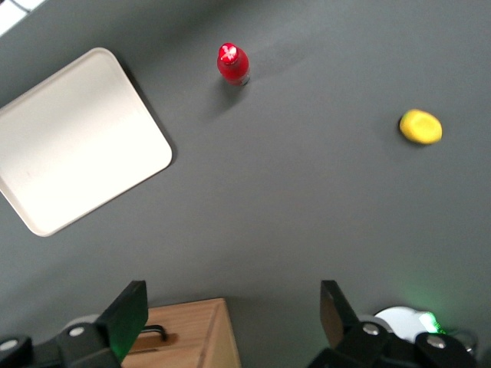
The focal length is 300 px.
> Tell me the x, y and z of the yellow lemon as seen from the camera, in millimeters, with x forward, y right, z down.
571, 333, -111
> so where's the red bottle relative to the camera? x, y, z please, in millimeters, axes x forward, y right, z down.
426, -24, -175
